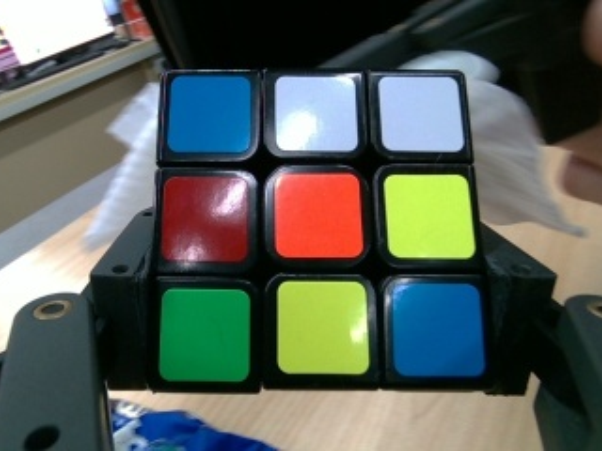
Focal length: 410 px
The estimated width of the puzzle cube @ 318,228 is 6 cm.
The camera sees the puzzle cube @ 318,228 at a depth of 7 cm.
